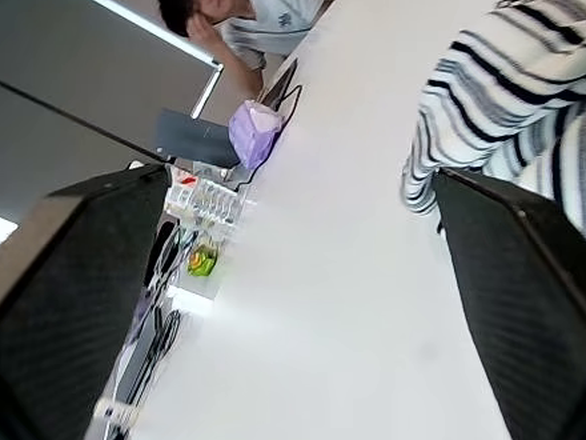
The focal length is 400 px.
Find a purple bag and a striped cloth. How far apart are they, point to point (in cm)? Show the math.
Purple bag: pixel (255, 124), depth ≈ 78.6 cm
Striped cloth: pixel (530, 87), depth ≈ 16.4 cm
Gap in the image plane ≈ 20.7 cm
Depth gap = 78.6 − 16.4 = 62.2 cm
Total distance = √(gap in the image plane² + depth gap²) = √(20.7² + 62.2²) = 65.6 cm
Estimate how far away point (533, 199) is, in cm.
6.9
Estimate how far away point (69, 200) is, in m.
0.068
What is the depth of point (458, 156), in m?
0.204
